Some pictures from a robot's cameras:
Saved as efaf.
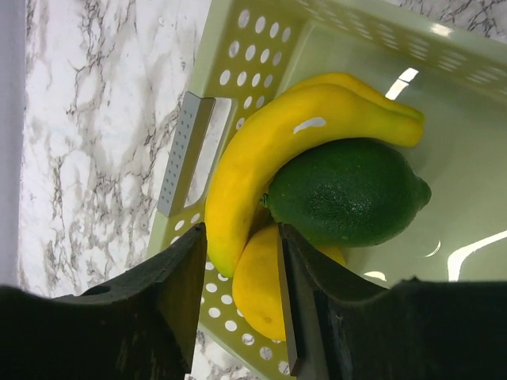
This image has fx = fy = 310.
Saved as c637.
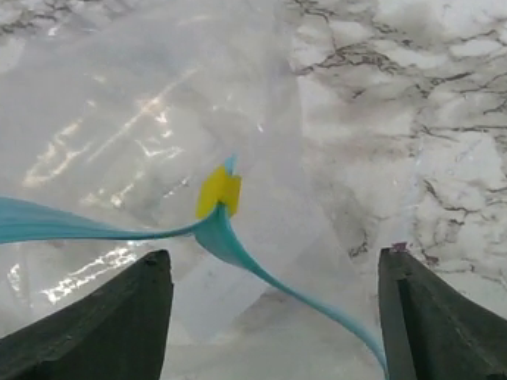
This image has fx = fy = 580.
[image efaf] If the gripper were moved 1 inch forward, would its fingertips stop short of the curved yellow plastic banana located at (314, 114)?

yes

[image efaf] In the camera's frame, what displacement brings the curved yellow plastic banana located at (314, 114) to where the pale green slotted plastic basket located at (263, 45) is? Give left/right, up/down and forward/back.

left: 0.9 inches, up: 1.8 inches and forward: 1.0 inches

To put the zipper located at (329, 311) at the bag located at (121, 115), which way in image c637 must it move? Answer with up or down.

up

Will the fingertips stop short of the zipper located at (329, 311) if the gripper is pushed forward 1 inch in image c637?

yes

